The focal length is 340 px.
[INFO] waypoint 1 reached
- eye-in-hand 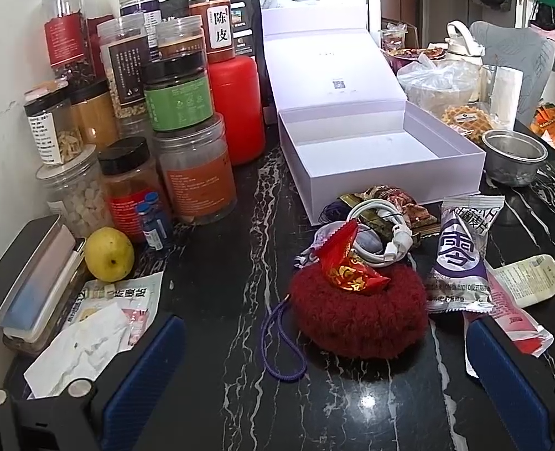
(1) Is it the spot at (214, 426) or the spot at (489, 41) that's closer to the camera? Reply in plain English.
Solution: Comparing how far the spot at (214, 426) and the spot at (489, 41) are from the camera, the nearer is the spot at (214, 426).
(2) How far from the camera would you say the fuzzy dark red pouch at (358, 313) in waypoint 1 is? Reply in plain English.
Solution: The fuzzy dark red pouch at (358, 313) in waypoint 1 is at a depth of 21.1 cm.
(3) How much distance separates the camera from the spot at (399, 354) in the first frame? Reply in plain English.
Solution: The spot at (399, 354) in the first frame is at a depth of 22.9 cm.
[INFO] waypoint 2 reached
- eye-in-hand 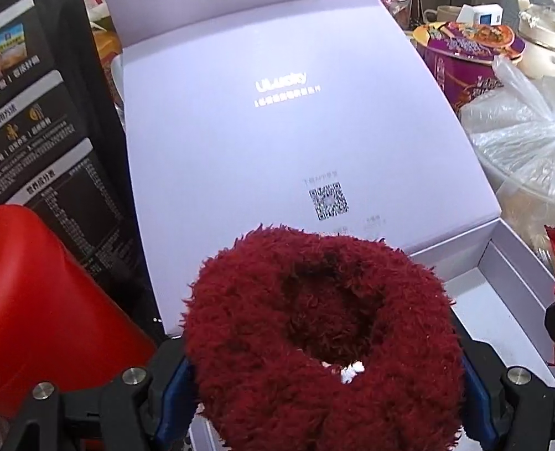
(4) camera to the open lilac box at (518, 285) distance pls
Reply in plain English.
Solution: Along the camera's viewing axis, the open lilac box at (518, 285) is 18.5 cm out.
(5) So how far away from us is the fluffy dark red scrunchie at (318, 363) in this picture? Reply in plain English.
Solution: Measured from the camera, the fluffy dark red scrunchie at (318, 363) is 7.8 cm away.
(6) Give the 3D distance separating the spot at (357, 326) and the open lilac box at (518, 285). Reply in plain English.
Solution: The segment joining the spot at (357, 326) and the open lilac box at (518, 285) has a length of 15.7 cm.
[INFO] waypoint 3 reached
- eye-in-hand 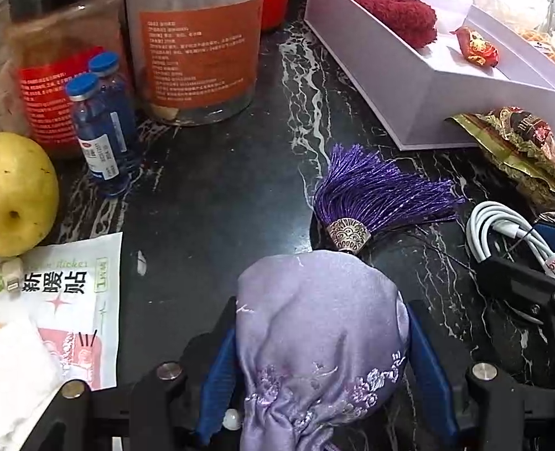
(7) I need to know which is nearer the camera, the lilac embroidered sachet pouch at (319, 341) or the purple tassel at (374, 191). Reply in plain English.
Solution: Of the lilac embroidered sachet pouch at (319, 341) and the purple tassel at (374, 191), nearest the camera position is the lilac embroidered sachet pouch.
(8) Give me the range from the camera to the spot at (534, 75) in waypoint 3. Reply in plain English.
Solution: The distance between the camera and the spot at (534, 75) in waypoint 3 comes out to 26.1 cm.
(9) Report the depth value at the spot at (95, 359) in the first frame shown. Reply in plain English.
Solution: The picture puts the spot at (95, 359) in the first frame shown at a depth of 24.0 cm.
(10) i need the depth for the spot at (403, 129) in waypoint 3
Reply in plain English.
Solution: The spot at (403, 129) in waypoint 3 sits 19.2 cm from the camera.
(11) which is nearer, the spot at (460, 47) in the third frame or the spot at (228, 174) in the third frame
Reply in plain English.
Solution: Comparing how far the spot at (460, 47) in the third frame and the spot at (228, 174) in the third frame are from the camera, the nearer is the spot at (228, 174) in the third frame.
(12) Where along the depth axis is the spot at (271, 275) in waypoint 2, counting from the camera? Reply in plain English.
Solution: The z-distance from the camera to the spot at (271, 275) in waypoint 2 is 9.7 cm.
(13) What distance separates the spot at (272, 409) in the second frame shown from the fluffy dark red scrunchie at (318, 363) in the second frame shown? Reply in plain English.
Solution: The vector from the spot at (272, 409) in the second frame shown to the fluffy dark red scrunchie at (318, 363) in the second frame shown has a length of 1.6 cm.
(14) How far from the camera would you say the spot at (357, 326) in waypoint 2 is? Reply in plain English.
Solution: The camera is separated from the spot at (357, 326) in waypoint 2 by 10.5 cm.
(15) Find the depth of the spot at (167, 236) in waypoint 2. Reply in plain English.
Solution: The spot at (167, 236) in waypoint 2 appears at a camera distance of 19.0 cm.
